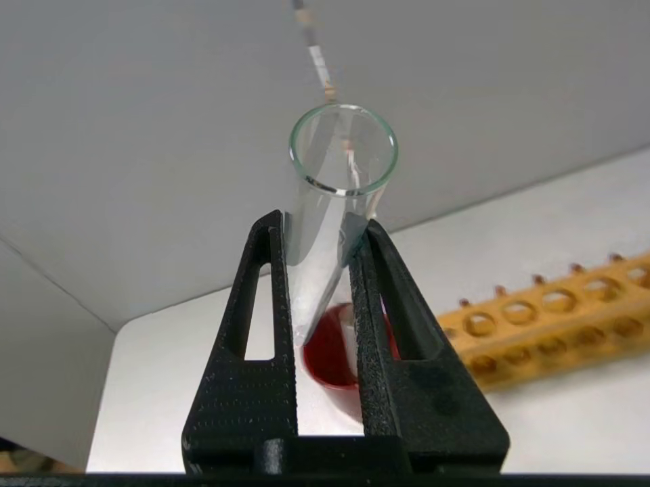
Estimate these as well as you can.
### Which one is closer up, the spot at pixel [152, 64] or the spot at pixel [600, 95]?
the spot at pixel [152, 64]

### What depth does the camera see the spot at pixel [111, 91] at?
37.8 centimetres

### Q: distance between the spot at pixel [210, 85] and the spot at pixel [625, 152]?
46.3 centimetres

